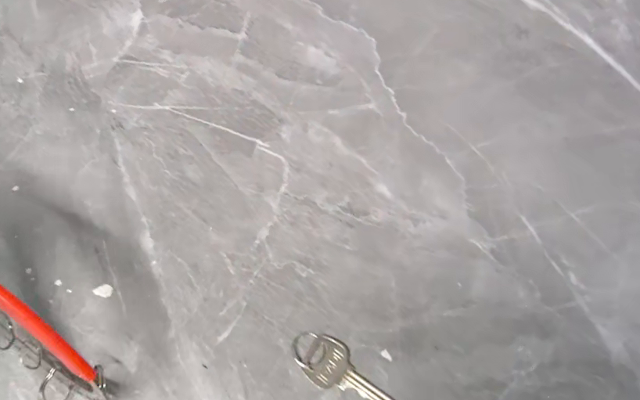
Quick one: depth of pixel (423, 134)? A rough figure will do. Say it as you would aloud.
three hundred forty-four millimetres
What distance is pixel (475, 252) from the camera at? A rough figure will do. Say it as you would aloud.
three hundred ten millimetres
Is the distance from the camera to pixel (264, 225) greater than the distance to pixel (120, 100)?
nope
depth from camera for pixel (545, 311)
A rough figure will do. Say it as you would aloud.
two hundred ninety-four millimetres
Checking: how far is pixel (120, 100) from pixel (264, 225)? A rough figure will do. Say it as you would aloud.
one hundred fifty-eight millimetres
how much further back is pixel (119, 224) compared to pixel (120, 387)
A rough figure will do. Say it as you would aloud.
forty-six millimetres
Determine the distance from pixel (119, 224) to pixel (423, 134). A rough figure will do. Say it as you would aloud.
two hundred three millimetres
